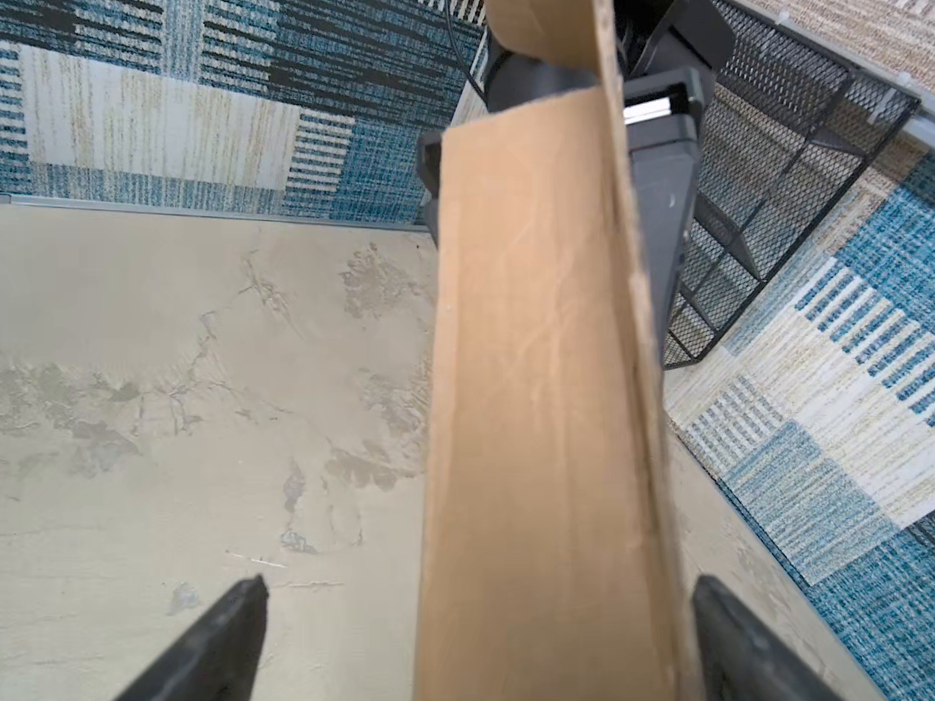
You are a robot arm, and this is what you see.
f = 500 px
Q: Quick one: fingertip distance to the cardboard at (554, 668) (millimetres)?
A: Approximately 18 millimetres.
